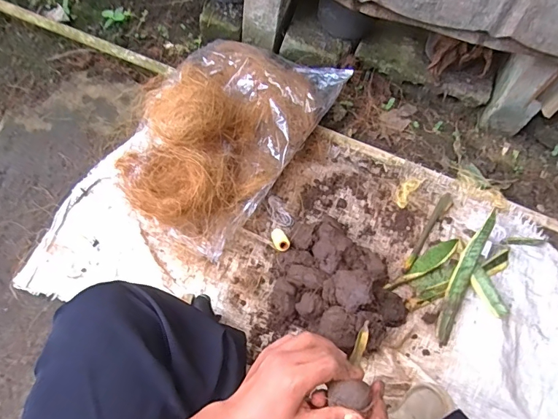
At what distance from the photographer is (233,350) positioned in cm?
50.1

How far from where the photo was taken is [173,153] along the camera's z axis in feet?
2.230

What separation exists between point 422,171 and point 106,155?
2.053 feet

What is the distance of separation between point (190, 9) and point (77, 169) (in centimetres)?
51.3

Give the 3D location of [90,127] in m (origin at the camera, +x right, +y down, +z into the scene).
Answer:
(-0.386, -0.168, 0.821)

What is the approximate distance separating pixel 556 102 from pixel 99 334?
0.802m

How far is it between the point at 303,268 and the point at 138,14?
0.745 meters

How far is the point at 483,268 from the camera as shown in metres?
0.781

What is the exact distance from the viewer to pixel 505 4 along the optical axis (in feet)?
1.980

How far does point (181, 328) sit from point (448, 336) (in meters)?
0.480

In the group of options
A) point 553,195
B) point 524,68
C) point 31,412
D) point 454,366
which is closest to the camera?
point 31,412

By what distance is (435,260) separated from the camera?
30.63 inches

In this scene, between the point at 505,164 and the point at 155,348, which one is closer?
the point at 155,348

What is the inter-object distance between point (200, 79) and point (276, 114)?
0.161m

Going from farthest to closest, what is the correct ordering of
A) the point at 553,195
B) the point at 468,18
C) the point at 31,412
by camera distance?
1. the point at 553,195
2. the point at 468,18
3. the point at 31,412

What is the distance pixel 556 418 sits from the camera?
0.697 m

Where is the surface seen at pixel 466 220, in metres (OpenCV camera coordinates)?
(0.357, 0.022, 0.829)

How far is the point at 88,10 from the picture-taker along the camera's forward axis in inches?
38.68

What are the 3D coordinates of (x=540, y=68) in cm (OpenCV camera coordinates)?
(45.4, -24.6, 76.4)

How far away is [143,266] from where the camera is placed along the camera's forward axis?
0.703 metres

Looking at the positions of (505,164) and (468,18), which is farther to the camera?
(505,164)

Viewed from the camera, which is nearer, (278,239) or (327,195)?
(278,239)

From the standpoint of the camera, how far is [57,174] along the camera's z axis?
0.764 meters
